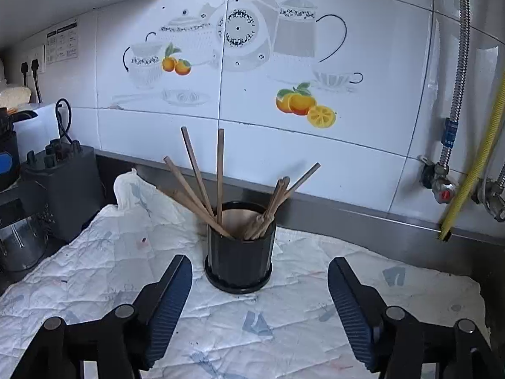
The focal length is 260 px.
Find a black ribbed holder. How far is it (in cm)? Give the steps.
Pixel: (236, 265)
Edges: (208, 252), (270, 258)
Apparent size = sqrt((270 - 208)^2 + (258 - 252)^2) = 62 px
True size ≈ 9.6 cm
Depth = focal length * true size / apparent size = 260 * 9.6 / 62 = 40.3 cm
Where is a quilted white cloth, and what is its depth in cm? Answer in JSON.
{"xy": [260, 369], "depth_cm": 28.0}
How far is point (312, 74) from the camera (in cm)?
37.7
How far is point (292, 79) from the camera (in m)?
0.389
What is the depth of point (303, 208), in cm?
45.6
